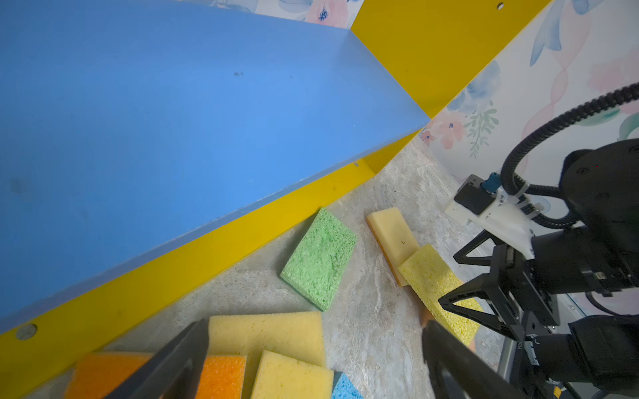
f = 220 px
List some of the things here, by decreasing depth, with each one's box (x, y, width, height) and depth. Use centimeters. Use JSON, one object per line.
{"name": "yellow sponge", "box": [366, 207, 53, 80], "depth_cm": 36.8}
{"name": "green sponge", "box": [280, 208, 77, 103], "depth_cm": 28.0}
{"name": "yellow sponge", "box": [208, 312, 118, 87], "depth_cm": 23.3}
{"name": "yellow sponge", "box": [251, 351, 83, 48], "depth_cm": 19.1}
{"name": "orange sponge", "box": [65, 352, 181, 47], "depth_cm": 15.7}

